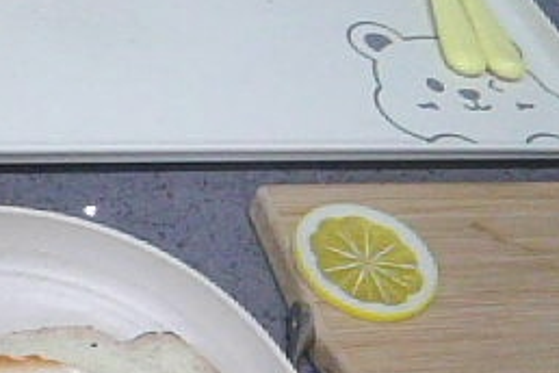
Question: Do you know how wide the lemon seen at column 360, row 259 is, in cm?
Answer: 5.8 cm

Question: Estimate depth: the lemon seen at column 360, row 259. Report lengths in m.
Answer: 0.409 m

